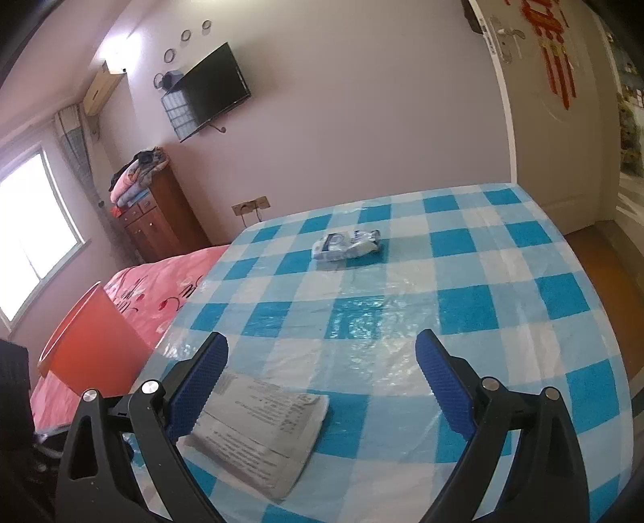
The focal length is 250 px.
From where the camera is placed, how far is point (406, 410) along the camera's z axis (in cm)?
15.5

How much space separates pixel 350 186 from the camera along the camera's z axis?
57.58 inches

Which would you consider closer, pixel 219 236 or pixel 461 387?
pixel 461 387

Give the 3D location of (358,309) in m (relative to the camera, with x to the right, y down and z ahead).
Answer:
(0.035, 0.045, 0.255)

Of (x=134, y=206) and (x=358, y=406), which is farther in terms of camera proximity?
(x=134, y=206)

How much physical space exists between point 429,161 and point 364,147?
37.6 centimetres

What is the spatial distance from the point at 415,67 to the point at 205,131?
1.437m

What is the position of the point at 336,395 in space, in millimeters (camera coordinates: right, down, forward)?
(9, 107, 186)

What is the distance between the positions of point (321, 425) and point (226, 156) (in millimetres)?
1796

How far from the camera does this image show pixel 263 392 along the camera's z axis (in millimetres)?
185

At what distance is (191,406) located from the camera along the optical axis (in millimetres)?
70

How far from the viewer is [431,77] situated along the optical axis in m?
0.898

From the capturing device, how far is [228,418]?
0.165m

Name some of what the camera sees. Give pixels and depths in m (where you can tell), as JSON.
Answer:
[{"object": "wrapper", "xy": [346, 245], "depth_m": 0.323}, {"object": "bucket", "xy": [91, 346]}, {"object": "bed", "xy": [161, 278], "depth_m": 0.818}, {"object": "packet", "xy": [258, 439], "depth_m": 0.147}]

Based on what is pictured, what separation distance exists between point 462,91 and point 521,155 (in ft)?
1.616

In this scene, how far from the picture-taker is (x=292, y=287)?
32.3cm

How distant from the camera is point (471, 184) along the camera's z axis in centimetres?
119.8

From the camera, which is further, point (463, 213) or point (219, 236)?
point (219, 236)
